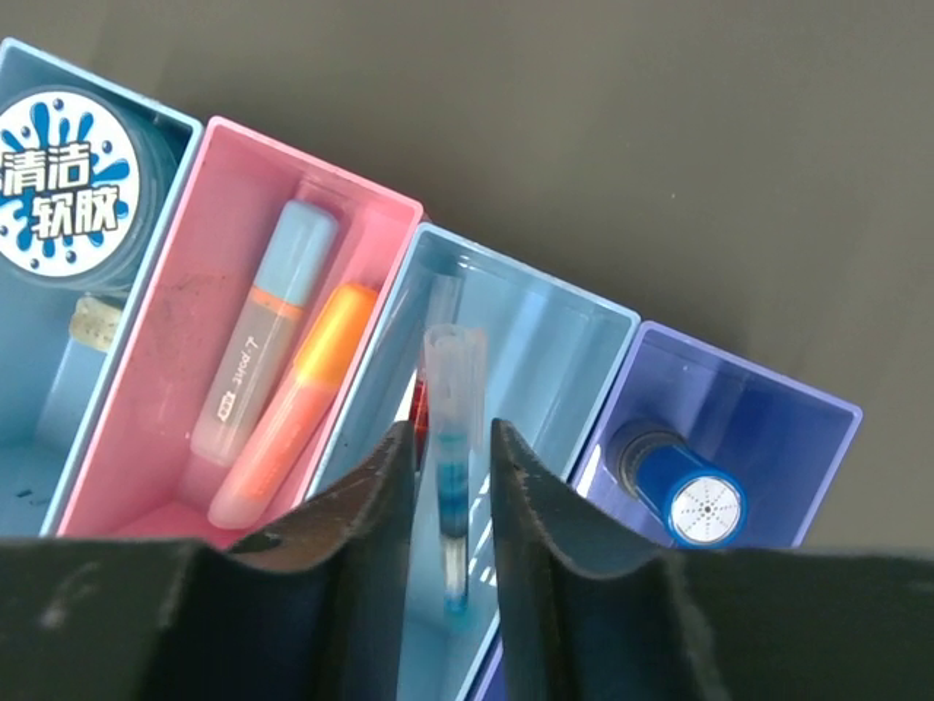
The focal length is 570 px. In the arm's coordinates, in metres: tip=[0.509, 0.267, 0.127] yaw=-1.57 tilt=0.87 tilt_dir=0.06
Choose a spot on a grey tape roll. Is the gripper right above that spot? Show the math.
Grey tape roll: pixel (97, 323)
Spot straight below the gripper: (471, 399)
Gap right in the image ≈ -0.160 m
Gap up in the image ≈ 0.031 m
Image right, in the arm's axes = (cos(yaw), sin(yaw)) = (cos(-1.57), sin(-1.57)) = (0.001, -1.000)
Image up, in the arm's axes = (-sin(yaw), cos(yaw)) = (1.000, 0.001)
Move = gap right × image right + gap up × image up = -0.160 × (0.001, -1.000) + 0.031 × (1.000, 0.001) = (0.031, 0.160) m
Target = tip + move = (0.509, 0.267) + (0.031, 0.160) = (0.540, 0.427) m
Distance to move = √(0.031² + 0.160²) = 0.163 m
Lined up (within 0.02 m)? 0.163 ≥ 0.02, so no
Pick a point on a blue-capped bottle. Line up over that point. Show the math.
Blue-capped bottle: pixel (686, 489)
Spot straight below the gripper: (471, 399)
Gap right in the image ≈ 0.072 m
Gap up in the image ≈ -0.022 m
Image right, in the arm's axes = (cos(yaw), sin(yaw)) = (cos(-1.57), sin(-1.57)) = (0.001, -1.000)
Image up, in the arm's axes = (-sin(yaw), cos(yaw)) = (1.000, 0.001)
Move = gap right × image right + gap up × image up = 0.072 × (0.001, -1.000) + (-0.022) × (1.000, 0.001) = (-0.022, -0.072) m
Target = tip + move = (0.509, 0.267) + (-0.022, -0.072) = (0.487, 0.195) m
Distance to move = √((-0.022)² + (-0.072)²) = 0.075 m
Lined up before moving (within 0.02 m)? 0.075 ≥ 0.02, so no
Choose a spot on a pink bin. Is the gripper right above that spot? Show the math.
Pink bin: pixel (237, 234)
Spot straight below the gripper: (471, 399)
Gap right in the image ≈ -0.086 m
Gap up in the image ≈ 0.064 m
Image right, in the arm's axes = (cos(yaw), sin(yaw)) = (cos(-1.57), sin(-1.57)) = (0.001, -1.000)
Image up, in the arm's axes = (-sin(yaw), cos(yaw)) = (1.000, 0.001)
Move = gap right × image right + gap up × image up = -0.086 × (0.001, -1.000) + 0.064 × (1.000, 0.001) = (0.064, 0.086) m
Target = tip + move = (0.509, 0.267) + (0.064, 0.086) = (0.573, 0.353) m
Distance to move = √(0.064² + 0.086²) = 0.107 m
Lined up (within 0.02 m)? 0.107 ≥ 0.02, so no
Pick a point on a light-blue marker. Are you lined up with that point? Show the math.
Light-blue marker: pixel (269, 336)
Spot straight below the gripper: (471, 399)
Gap right in the image ≈ -0.082 m
Gap up in the image ≈ 0.026 m
Image right, in the arm's axes = (cos(yaw), sin(yaw)) = (cos(-1.57), sin(-1.57)) = (0.001, -1.000)
Image up, in the arm's axes = (-sin(yaw), cos(yaw)) = (1.000, 0.001)
Move = gap right × image right + gap up × image up = -0.082 × (0.001, -1.000) + 0.026 × (1.000, 0.001) = (0.026, 0.082) m
Target = tip + move = (0.509, 0.267) + (0.026, 0.082) = (0.535, 0.349) m
Distance to move = √(0.026² + 0.082²) = 0.086 m
Lined up (within 0.02 m)? 0.086 ≥ 0.02, so no
